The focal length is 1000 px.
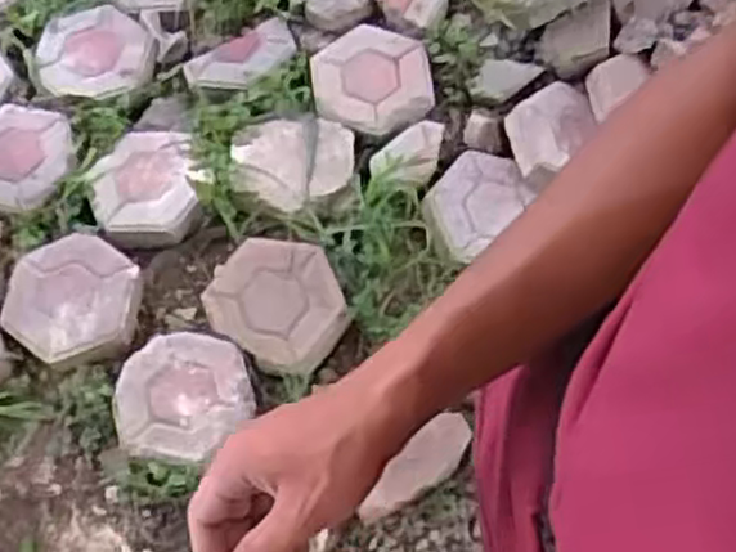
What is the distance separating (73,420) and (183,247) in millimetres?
311

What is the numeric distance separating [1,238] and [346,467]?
1.235m

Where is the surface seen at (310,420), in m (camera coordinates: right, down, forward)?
(-0.029, 0.072, 0.498)

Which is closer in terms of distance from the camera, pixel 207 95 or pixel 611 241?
pixel 611 241

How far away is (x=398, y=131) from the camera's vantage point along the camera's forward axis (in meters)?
1.671

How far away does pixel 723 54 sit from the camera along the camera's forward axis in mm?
461

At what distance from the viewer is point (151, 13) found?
1743mm

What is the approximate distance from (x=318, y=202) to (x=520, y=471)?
104.6 centimetres

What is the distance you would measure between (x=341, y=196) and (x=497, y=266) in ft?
3.499

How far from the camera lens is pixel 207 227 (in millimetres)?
1556

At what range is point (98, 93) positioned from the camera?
1649 mm

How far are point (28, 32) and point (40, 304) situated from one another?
20.99 inches

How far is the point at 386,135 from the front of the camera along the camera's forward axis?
1.665 m

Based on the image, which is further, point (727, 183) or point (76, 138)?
point (76, 138)

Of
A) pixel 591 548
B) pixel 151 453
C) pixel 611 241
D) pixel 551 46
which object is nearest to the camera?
pixel 591 548

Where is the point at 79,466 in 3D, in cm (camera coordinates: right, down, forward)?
(-41.8, 27.4, 142.8)

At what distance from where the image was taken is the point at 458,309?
494 mm

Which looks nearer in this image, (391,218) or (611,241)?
(611,241)

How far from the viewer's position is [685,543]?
1.147ft

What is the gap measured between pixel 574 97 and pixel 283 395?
2.270ft

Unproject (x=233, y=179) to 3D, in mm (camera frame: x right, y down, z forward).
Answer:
(-213, -152, 1557)

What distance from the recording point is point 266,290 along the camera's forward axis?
1.491m

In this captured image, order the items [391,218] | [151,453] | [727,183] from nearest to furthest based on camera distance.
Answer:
[727,183], [151,453], [391,218]
